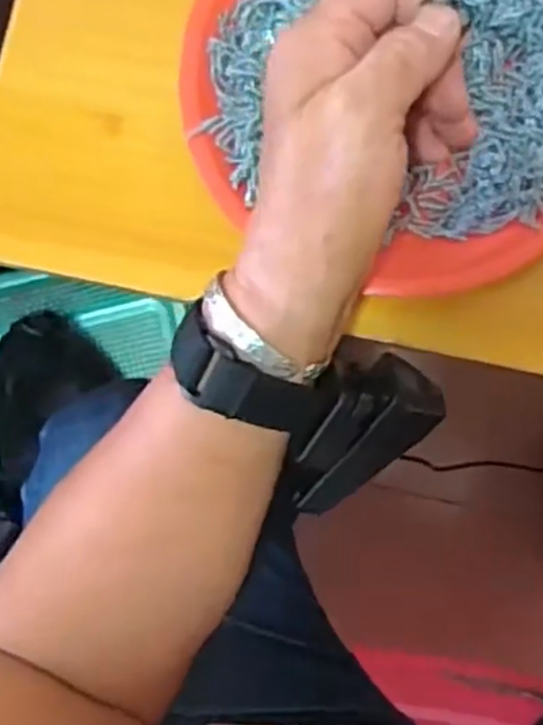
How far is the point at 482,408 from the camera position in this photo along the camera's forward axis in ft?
2.710

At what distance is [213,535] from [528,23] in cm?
26.2

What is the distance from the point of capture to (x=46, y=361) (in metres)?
0.895

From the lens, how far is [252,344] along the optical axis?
279mm

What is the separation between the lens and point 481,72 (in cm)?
35.5

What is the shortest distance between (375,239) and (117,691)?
0.206m

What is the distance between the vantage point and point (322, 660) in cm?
43.6

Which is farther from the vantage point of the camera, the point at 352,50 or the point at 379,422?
the point at 379,422

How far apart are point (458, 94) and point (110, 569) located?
0.223 metres

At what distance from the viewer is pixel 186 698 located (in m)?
0.359

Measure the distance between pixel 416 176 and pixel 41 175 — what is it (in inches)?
6.94

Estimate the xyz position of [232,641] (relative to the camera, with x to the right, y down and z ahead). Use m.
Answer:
(-0.019, 0.136, 0.382)

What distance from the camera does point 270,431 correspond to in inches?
12.15

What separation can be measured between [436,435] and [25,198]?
22.38 inches

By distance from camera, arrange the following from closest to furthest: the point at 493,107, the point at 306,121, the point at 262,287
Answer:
the point at 306,121 < the point at 262,287 < the point at 493,107

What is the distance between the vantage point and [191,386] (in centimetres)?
28.8

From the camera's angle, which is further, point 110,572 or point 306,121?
point 110,572

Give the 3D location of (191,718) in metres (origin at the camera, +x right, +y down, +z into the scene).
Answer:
(-0.036, 0.163, 0.360)

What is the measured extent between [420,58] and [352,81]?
0.087 feet

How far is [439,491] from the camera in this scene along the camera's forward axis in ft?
2.789

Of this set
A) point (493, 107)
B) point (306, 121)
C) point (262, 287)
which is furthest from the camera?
point (493, 107)

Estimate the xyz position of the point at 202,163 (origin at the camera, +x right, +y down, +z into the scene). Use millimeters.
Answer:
(-31, -89, 353)

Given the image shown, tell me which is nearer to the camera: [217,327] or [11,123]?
[217,327]
